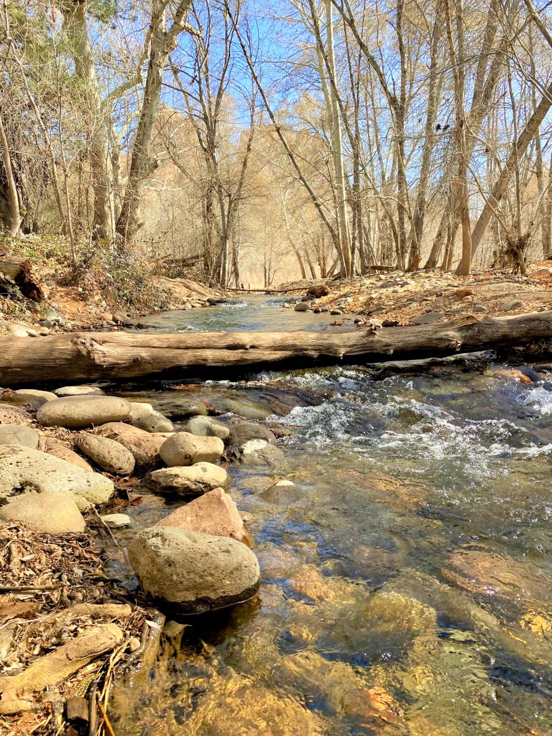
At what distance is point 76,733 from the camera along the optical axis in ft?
4.84

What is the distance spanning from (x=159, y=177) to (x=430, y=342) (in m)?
16.3

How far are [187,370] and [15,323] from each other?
336cm

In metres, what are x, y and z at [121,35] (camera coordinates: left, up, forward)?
(4.37, 9.41, 13.47)

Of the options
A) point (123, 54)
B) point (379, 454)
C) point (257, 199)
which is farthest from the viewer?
point (257, 199)

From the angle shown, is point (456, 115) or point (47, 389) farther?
point (456, 115)

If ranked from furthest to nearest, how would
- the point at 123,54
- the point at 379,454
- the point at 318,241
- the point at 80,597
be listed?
the point at 318,241 > the point at 123,54 > the point at 379,454 > the point at 80,597

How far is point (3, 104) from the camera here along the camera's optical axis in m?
8.76

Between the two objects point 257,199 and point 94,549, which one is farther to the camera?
point 257,199

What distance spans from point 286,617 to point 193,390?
377 cm

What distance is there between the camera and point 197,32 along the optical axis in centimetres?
1573

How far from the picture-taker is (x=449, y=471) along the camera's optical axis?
362 centimetres

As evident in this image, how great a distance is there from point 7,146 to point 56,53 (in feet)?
7.43

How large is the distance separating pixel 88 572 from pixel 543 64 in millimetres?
16557

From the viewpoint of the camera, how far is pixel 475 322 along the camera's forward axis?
21.4 ft

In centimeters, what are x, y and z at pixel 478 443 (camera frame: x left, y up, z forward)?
(-178, -67, 420)

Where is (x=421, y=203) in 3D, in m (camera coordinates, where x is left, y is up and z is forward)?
(-4.28, 4.84, 13.95)

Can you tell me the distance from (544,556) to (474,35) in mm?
10536

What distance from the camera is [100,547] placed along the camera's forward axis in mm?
2531

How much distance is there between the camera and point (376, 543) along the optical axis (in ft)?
8.85

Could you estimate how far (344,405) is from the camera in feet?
17.2

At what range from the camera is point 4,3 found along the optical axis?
7.98 metres

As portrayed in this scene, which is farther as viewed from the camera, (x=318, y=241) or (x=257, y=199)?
(x=318, y=241)
